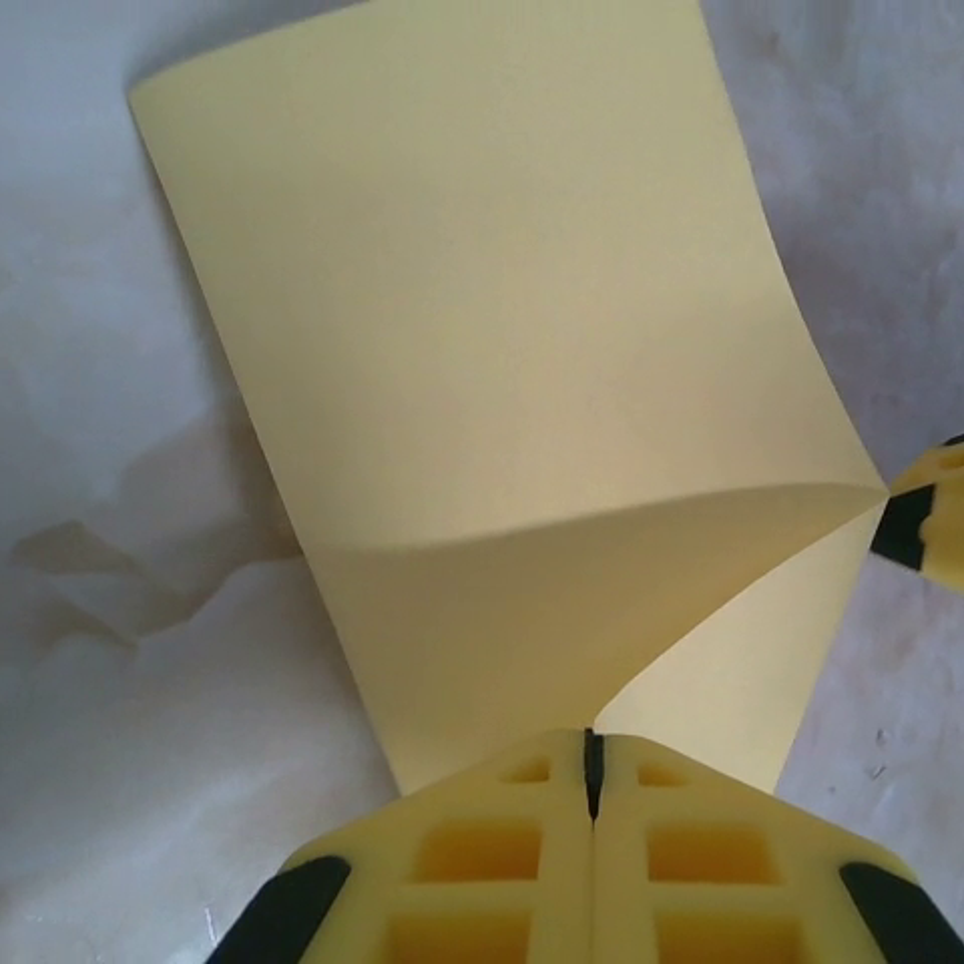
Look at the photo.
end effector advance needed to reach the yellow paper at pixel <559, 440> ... 0.052 meters
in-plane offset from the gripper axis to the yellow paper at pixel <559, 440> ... Left: 0.006 meters, up: 0.022 meters
